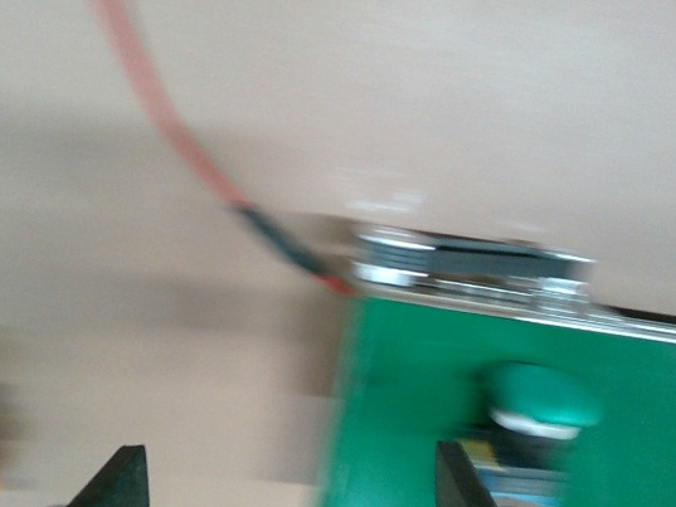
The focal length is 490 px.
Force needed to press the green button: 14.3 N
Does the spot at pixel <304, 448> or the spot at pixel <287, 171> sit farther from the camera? the spot at pixel <304, 448>
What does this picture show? A motion-blurred view of a green panel with a rounded green button, a metal fitting along its top edge, and a red cable against a pale surface, with dark gripper fingertips at the bottom.
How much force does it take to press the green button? 14.3 N
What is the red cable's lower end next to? It is next to the top left corner of the green panel.
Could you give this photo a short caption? A blurry close-up of a green panel with a push button and a red cable.
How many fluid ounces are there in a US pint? There are 16 US fluid ounces in a US pint.
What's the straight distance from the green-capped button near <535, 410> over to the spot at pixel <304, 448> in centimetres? 15.9cm
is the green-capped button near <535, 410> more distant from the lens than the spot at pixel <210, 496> no
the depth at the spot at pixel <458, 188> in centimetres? 27.8cm
